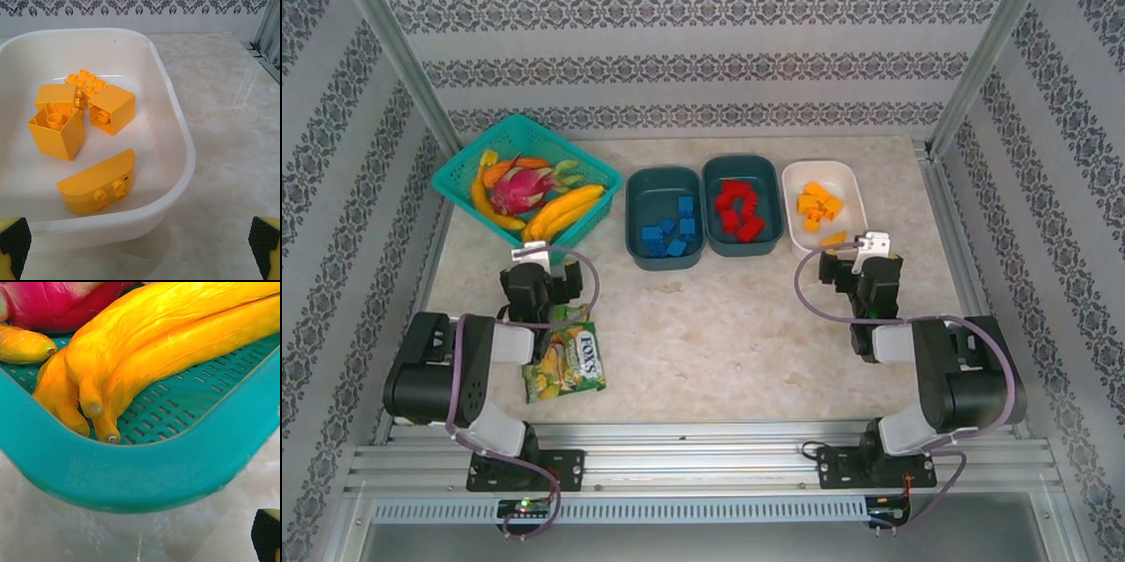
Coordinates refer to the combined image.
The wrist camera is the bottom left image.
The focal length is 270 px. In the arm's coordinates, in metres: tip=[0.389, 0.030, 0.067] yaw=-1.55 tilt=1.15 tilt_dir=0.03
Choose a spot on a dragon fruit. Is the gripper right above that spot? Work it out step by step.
Dragon fruit: at (44, 287)
Spot straight below the gripper: (122, 520)
Gap right in the image ≈ -0.056 m
Gap up in the image ≈ 0.155 m
Image right, in the arm's axes = (cos(yaw), sin(yaw)) = (cos(-1.55), sin(-1.55)) = (0.021, -1.000)
Image up, in the arm's axes = (-sin(yaw), cos(yaw)) = (1.000, 0.021)
Move = gap right × image right + gap up × image up = -0.056 × (0.021, -1.000) + 0.155 × (1.000, 0.021) = (0.154, 0.059) m
Target = tip + move = (0.389, 0.030) + (0.154, 0.059) = (0.543, 0.089) m
Distance to move = √(0.154² + 0.059²) = 0.165 m
Lined up (within 0.02 m)? 0.165 ≥ 0.02, so no
